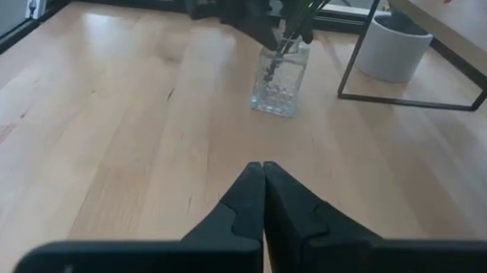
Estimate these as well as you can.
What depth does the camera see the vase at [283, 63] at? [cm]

34.9cm

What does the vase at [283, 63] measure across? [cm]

5.2cm

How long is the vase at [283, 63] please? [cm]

8.7cm

